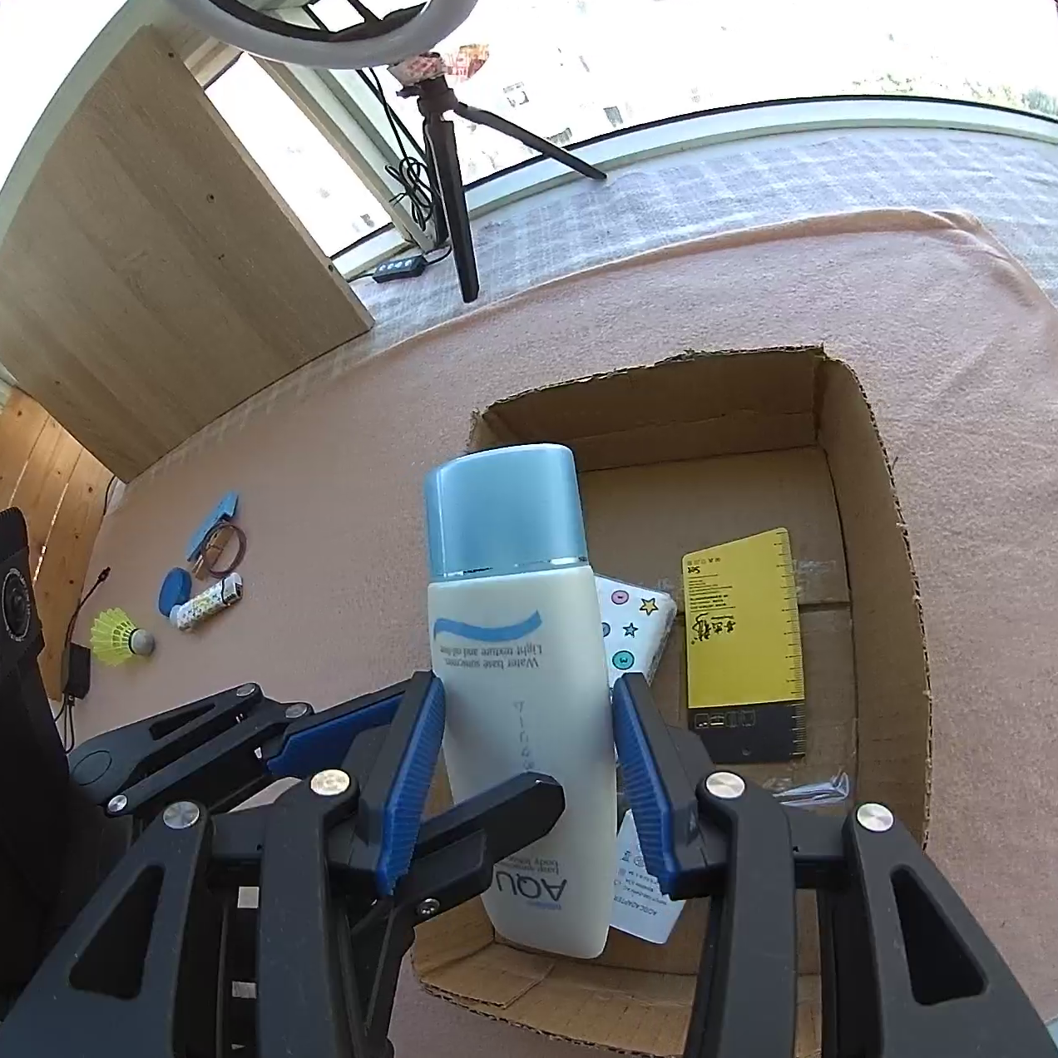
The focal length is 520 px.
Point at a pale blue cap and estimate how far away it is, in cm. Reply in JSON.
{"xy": [506, 513], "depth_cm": 11.9}
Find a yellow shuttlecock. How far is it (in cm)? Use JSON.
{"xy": [120, 633], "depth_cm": 40.5}
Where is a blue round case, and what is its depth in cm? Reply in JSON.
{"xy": [171, 588], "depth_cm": 41.1}
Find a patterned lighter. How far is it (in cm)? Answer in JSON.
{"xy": [212, 601], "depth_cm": 36.9}
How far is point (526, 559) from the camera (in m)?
0.12
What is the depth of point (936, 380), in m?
0.20
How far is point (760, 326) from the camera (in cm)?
26.0
